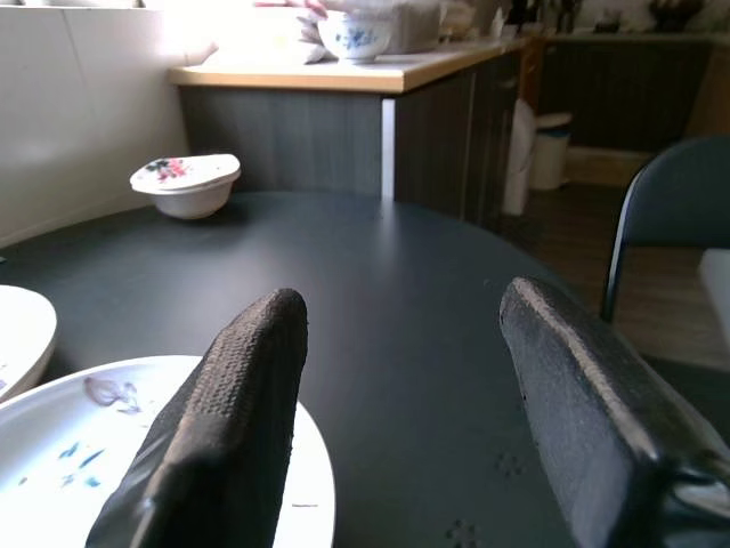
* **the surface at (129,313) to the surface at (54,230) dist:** 30.3 cm
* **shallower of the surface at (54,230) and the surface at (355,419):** the surface at (355,419)
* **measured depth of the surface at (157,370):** 27.6 cm
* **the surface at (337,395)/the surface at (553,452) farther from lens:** the surface at (337,395)
